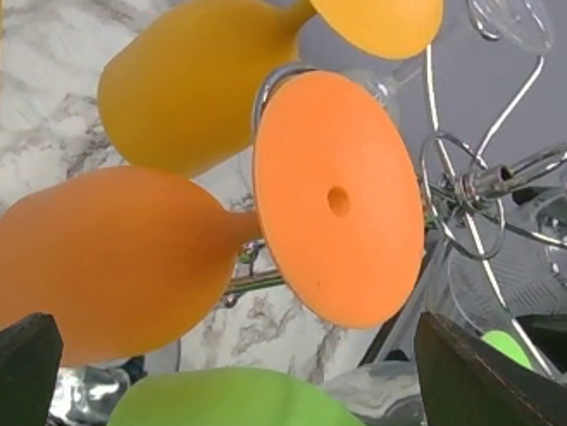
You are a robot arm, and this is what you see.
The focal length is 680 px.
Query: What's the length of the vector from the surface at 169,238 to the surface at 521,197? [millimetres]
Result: 220
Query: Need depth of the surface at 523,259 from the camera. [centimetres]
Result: 35.1
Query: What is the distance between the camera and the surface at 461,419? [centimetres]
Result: 11.7
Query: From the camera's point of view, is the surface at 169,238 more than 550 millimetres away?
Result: no
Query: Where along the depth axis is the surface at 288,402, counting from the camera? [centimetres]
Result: 27.2
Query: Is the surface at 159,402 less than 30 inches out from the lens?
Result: yes
